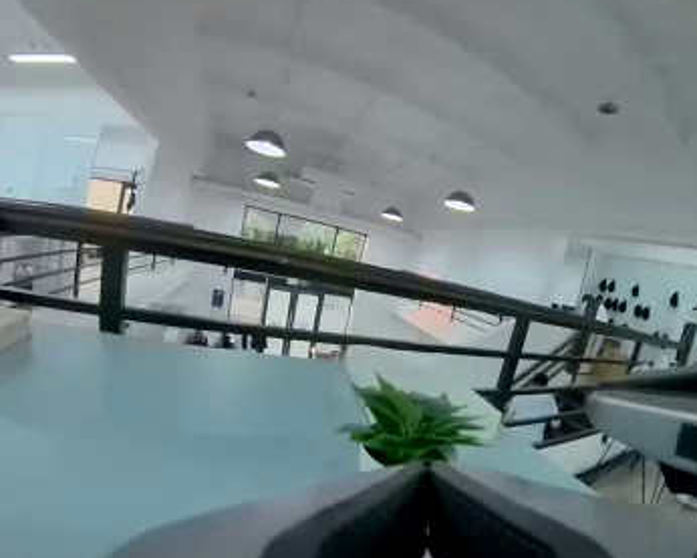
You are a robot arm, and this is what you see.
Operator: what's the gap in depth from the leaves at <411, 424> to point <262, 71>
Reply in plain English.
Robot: The difference in camera distance, point <262, 71> minus the leaves at <411, 424>, is 4.01 meters.
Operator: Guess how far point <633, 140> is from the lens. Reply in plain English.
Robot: As far as I can tell, point <633, 140> is 2.79 meters from the camera.
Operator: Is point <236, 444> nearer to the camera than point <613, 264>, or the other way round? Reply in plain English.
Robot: Comparing point <613, 264> and point <236, 444>, the smaller distance from the camera belongs to point <236, 444>.
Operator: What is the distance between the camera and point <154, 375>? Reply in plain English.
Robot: In camera coordinates, point <154, 375> has a depth of 0.52 meters.
